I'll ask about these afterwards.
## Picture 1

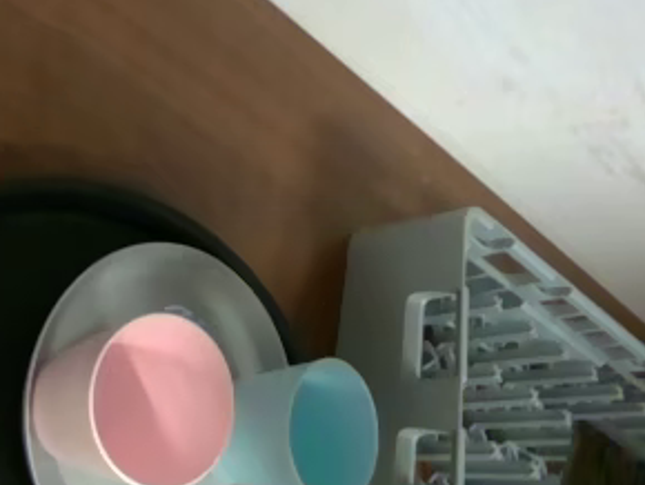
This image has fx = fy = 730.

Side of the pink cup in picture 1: left.
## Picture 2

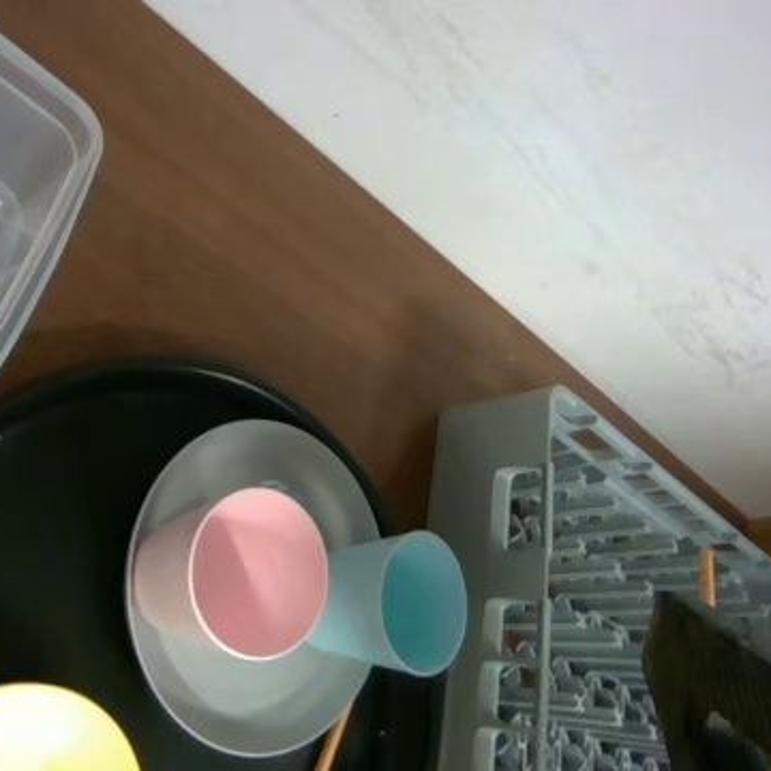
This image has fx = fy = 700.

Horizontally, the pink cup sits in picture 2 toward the left.
